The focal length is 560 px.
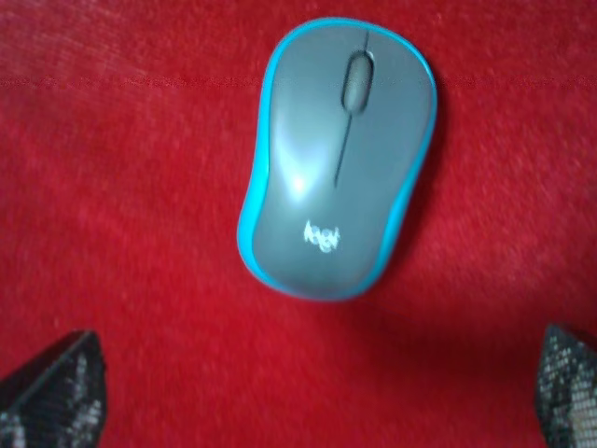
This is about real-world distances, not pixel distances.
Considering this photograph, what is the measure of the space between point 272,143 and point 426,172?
0.066 m

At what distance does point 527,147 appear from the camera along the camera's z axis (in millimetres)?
210

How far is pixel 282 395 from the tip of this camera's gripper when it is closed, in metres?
0.132

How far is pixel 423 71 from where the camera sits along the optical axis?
190 mm

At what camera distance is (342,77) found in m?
0.181

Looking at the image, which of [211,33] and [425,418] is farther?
[425,418]

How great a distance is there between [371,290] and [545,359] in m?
0.113

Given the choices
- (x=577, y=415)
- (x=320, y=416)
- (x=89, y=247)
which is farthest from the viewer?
(x=320, y=416)

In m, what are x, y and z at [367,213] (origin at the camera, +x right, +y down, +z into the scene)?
(0.023, -0.005, 0.183)

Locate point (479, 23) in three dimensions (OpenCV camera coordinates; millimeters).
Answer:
(64, -71, 198)

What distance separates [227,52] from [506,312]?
0.149 metres

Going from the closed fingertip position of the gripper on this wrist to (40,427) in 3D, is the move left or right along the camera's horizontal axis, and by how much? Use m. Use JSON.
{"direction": "left", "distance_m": 0.046}

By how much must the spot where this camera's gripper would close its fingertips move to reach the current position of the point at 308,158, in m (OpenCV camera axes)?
(-0.001, -0.053, 0.059)

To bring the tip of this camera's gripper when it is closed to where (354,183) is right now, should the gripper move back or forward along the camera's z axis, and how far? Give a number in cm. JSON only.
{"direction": "forward", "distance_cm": 6.0}

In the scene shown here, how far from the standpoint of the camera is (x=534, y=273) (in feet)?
0.737

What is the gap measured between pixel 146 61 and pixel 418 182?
0.110 m

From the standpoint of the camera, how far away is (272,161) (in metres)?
0.182

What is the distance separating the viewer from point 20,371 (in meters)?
0.097

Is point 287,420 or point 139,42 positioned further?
point 287,420

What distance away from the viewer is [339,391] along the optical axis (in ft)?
0.796

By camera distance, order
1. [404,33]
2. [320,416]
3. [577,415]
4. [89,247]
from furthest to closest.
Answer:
[320,416]
[89,247]
[404,33]
[577,415]

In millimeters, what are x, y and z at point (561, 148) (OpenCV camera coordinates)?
(98, -29, 210)

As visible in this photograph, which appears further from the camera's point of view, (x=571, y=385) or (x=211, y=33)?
(x=211, y=33)

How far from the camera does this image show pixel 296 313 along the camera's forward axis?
232 millimetres

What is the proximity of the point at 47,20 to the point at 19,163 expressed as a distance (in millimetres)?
55

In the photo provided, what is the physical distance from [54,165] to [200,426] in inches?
4.98

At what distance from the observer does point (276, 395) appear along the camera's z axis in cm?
24.4
